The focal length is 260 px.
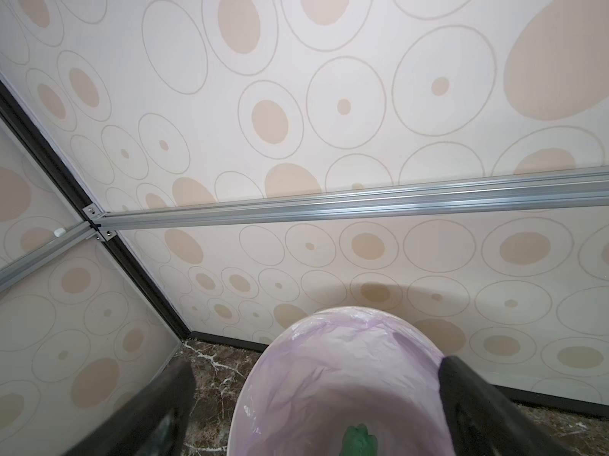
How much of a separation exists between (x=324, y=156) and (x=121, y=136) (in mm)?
395

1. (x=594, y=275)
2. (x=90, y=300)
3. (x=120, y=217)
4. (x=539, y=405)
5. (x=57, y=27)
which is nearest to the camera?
(x=594, y=275)

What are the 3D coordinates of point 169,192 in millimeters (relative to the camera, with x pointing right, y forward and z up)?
(-276, 540, 68)

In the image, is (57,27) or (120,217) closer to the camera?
(57,27)

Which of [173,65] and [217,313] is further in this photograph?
[217,313]

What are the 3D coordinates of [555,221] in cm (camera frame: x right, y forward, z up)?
(32.6, 31.5, 0.8)

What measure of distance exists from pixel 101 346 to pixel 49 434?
0.173 metres

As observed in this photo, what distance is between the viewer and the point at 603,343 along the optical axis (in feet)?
1.265

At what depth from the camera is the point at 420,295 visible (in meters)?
0.469

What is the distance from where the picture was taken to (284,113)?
360mm

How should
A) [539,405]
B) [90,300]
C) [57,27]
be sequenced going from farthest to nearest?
[90,300]
[539,405]
[57,27]

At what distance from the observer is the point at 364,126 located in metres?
0.332

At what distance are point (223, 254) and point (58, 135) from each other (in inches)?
15.97

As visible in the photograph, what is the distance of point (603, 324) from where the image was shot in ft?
1.210

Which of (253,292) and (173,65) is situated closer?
(173,65)

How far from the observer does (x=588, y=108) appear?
0.244 m

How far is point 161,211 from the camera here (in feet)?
1.839

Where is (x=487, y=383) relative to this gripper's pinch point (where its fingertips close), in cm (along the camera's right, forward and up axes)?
(5.2, -2.0, 0.6)

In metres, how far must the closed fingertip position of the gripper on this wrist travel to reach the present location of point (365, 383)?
0.425

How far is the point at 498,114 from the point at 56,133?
0.782 metres

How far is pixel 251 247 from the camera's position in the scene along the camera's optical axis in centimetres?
55.8

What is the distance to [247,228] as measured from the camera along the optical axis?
1.727ft

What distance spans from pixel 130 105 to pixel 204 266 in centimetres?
35.7

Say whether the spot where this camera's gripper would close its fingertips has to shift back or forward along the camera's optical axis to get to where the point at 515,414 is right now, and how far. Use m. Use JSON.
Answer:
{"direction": "back", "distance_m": 0.031}

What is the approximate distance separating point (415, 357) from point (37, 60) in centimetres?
75.9

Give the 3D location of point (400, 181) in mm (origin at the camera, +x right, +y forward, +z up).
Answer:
(137, 357, 62)

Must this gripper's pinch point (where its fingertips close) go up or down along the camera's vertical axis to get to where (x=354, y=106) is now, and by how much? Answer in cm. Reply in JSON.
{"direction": "up", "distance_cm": 19.5}
